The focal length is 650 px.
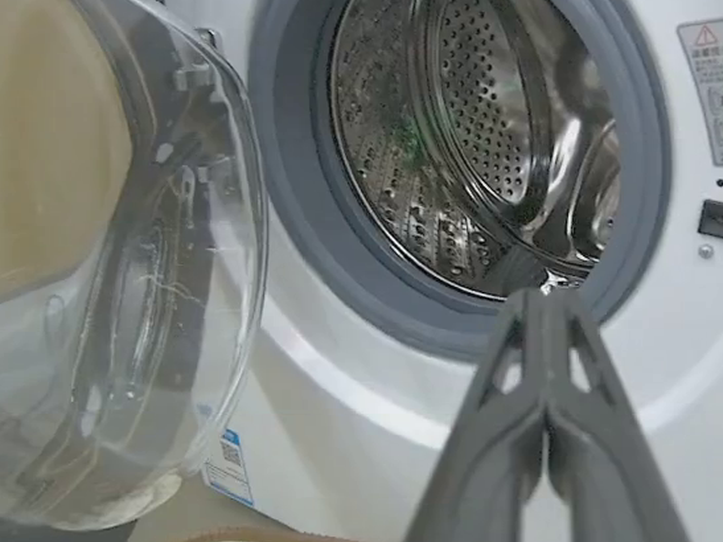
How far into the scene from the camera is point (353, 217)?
0.612 meters

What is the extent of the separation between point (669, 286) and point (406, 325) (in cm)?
22.8

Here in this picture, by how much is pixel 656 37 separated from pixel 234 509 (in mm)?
708

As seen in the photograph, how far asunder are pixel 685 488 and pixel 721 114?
25.4 centimetres

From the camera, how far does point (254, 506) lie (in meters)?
0.769

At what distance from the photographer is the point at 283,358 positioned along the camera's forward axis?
0.623 meters

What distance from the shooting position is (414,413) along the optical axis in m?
0.572

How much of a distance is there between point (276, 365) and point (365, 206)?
16.6cm

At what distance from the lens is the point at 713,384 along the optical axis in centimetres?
36.6

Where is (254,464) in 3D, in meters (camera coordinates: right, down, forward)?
(-0.106, 0.201, 0.727)

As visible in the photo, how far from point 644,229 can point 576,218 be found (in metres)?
0.433

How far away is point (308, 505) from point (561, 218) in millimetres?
446

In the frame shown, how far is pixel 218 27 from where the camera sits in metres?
0.536

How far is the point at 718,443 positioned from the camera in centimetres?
37.9

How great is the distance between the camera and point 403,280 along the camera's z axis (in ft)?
1.962

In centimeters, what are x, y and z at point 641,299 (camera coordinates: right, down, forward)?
(18.0, 1.8, 39.7)

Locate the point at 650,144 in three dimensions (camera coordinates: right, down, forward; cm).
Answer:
(16.5, -7.4, 35.1)

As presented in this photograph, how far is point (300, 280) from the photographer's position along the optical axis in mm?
598
